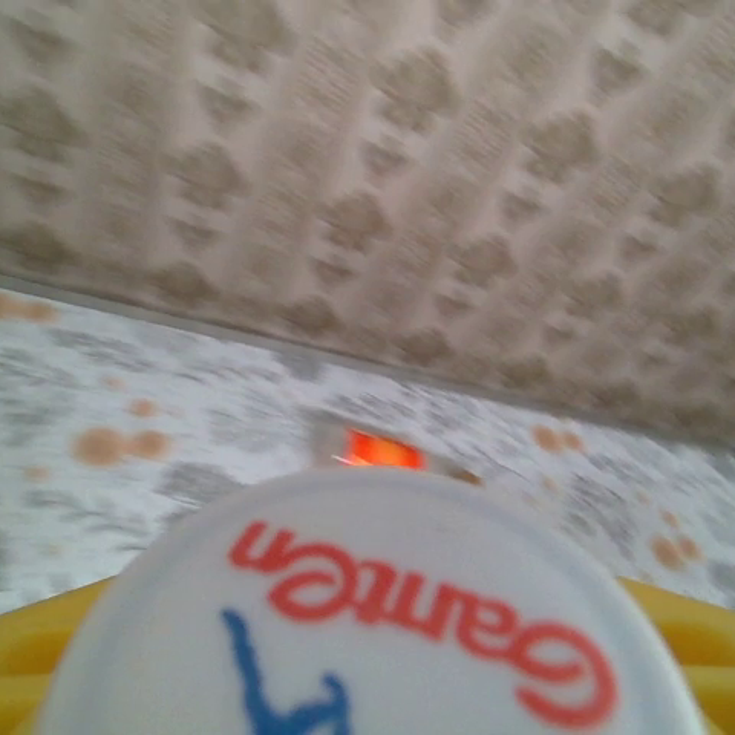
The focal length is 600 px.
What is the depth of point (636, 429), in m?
0.81
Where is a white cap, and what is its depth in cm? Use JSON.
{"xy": [331, 601], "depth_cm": 5.8}
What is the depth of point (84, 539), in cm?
45.4
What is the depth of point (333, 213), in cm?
56.6
